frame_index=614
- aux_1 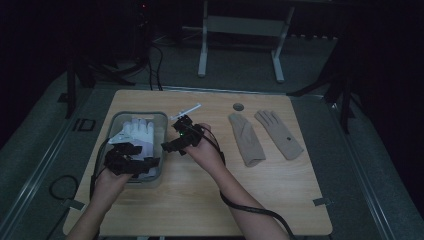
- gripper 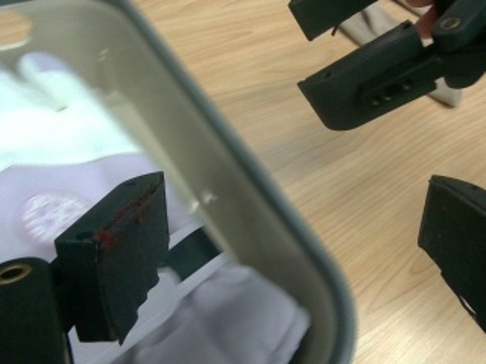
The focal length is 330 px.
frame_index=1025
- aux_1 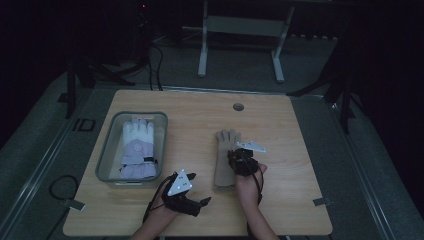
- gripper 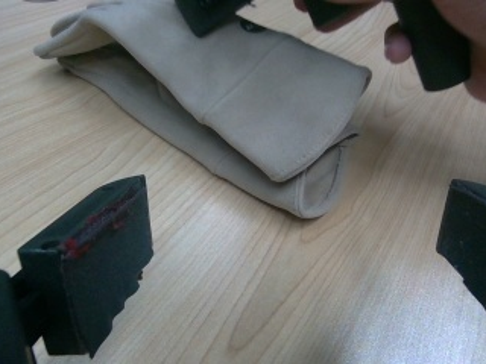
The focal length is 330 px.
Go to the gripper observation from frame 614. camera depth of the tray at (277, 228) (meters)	0.164
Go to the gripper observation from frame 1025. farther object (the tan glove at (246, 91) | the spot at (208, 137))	spot at (208, 137)
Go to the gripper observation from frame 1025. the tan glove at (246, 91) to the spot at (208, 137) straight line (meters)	0.041
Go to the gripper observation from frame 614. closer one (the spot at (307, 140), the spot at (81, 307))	spot at (81, 307)
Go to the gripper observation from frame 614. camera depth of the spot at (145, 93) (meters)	0.240
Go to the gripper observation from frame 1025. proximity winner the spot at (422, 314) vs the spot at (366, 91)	spot at (422, 314)
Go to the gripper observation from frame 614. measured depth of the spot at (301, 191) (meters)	0.263
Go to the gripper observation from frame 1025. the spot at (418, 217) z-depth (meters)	0.169
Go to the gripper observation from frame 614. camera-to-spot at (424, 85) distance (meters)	0.102
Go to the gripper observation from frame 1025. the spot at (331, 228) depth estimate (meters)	0.164
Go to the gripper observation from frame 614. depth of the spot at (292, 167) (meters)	0.274
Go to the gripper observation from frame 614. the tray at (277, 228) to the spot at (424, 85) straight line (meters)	0.092
